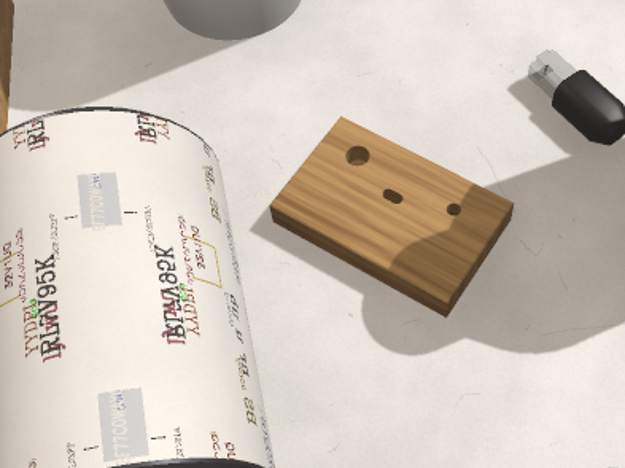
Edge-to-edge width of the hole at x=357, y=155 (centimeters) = 0.8
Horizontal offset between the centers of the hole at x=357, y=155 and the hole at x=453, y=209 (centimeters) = 3.9
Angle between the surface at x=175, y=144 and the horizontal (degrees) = 50
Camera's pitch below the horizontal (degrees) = 59
